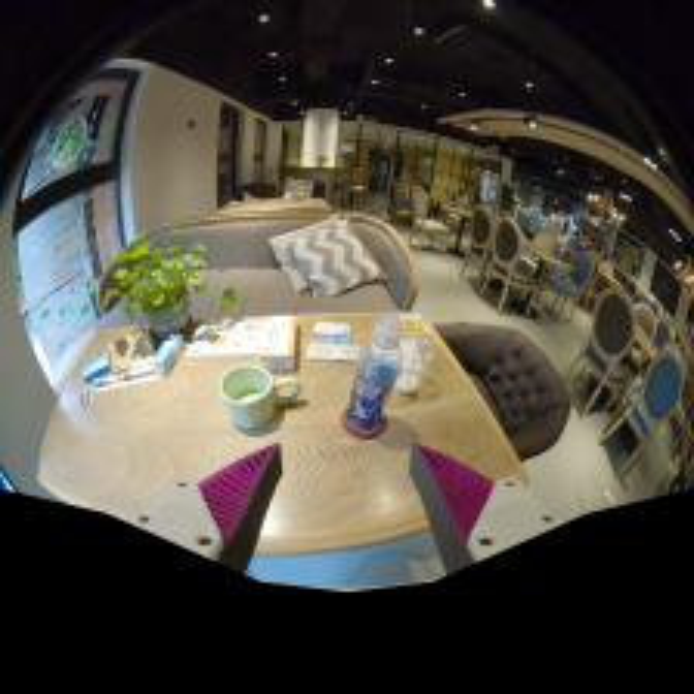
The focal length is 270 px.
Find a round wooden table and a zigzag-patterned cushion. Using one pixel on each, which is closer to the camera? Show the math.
Round wooden table: at (326, 466), depth ≈ 43.3 cm
Zigzag-patterned cushion: at (323, 255), depth ≈ 136.7 cm
Depths: 43.3 < 136.7
Answer: round wooden table
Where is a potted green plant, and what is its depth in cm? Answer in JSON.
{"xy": [153, 286], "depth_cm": 52.4}
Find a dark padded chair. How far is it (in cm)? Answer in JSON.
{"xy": [512, 379], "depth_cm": 89.9}
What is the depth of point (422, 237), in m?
4.640
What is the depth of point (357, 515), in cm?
36.3
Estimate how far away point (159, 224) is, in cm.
170.6
